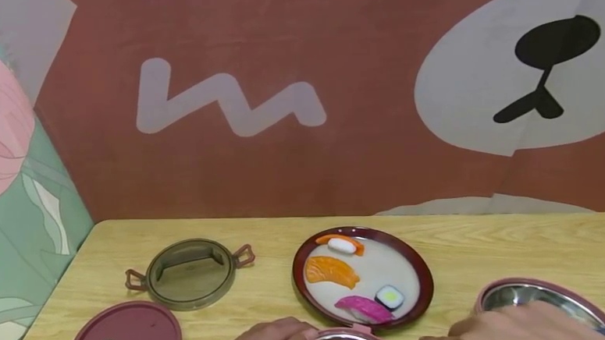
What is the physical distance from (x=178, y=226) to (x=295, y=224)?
8.92 inches

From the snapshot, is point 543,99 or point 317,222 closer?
point 543,99

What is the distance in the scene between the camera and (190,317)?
524 millimetres

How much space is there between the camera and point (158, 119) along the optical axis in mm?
549

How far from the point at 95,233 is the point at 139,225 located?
0.282ft

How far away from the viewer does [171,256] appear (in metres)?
0.572

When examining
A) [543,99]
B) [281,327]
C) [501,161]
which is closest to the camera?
[281,327]

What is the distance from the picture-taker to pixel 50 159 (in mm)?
552

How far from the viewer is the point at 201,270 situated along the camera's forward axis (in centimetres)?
57.1

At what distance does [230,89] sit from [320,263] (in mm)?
324

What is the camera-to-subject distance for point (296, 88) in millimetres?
524

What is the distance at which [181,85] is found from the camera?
20.55 inches

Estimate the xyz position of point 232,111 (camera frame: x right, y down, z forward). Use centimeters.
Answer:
(-10.7, -9.8, 54.4)

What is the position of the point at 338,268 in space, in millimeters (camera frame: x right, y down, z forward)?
(52, 166, 575)

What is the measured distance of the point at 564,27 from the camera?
502 mm

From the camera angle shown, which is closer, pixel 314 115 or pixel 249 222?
pixel 314 115

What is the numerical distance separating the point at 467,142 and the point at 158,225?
562mm

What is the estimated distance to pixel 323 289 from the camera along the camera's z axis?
22.01 inches

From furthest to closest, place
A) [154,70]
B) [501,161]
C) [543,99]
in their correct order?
[501,161]
[543,99]
[154,70]

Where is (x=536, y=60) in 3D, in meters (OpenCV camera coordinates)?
(0.300, -0.159, 0.524)

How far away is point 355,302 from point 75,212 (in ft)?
1.659

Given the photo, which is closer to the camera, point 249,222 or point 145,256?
point 145,256

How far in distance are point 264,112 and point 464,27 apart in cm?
28.2
